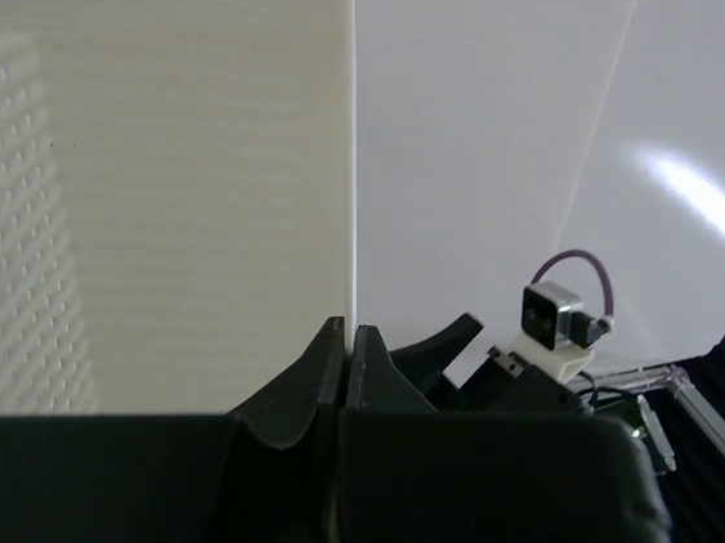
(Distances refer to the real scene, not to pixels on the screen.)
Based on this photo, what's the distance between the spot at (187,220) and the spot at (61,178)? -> ~2.0 inches.
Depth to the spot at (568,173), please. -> ~26.2 inches.
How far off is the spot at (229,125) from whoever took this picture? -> ~7.7 inches.
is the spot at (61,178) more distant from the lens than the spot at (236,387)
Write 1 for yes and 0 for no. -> 0
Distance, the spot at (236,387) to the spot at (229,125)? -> ~4.5 inches.
